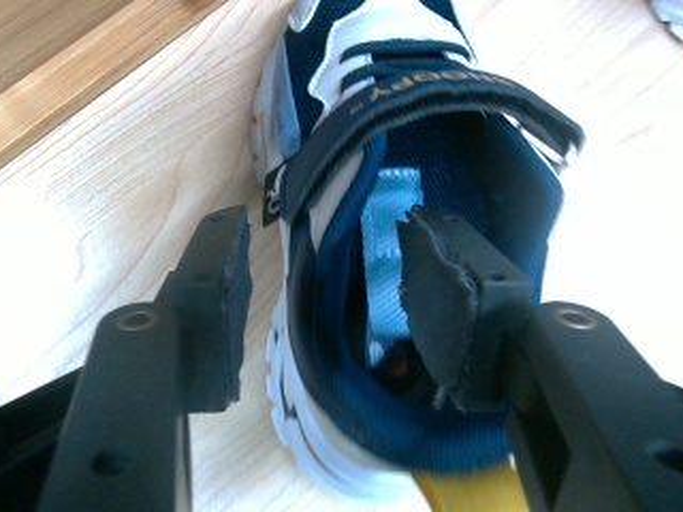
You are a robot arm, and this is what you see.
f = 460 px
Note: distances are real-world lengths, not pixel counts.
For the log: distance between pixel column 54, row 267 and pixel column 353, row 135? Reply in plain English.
A string stretched from pixel column 54, row 267 to pixel column 353, row 135 would measure 14.9 cm.

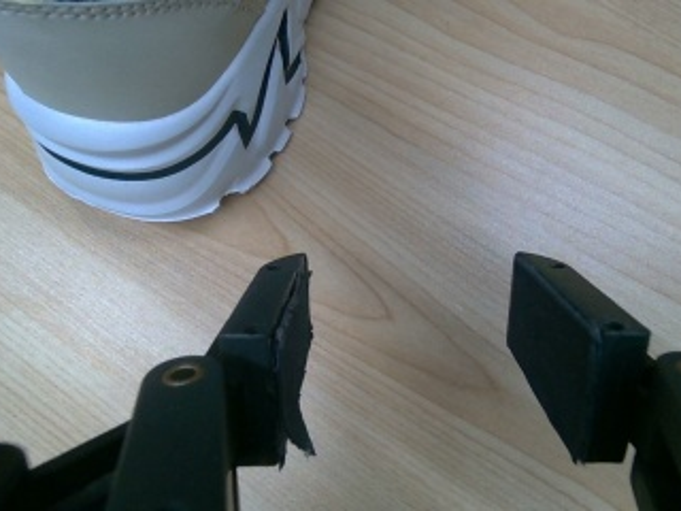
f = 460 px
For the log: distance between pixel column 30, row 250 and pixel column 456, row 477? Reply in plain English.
A string stretched from pixel column 30, row 250 to pixel column 456, row 477 would measure 15.9 cm.

